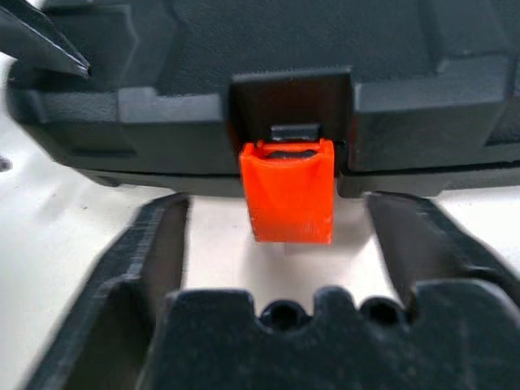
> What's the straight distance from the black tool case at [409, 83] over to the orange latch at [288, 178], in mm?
42 mm
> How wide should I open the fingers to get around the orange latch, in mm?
26 mm
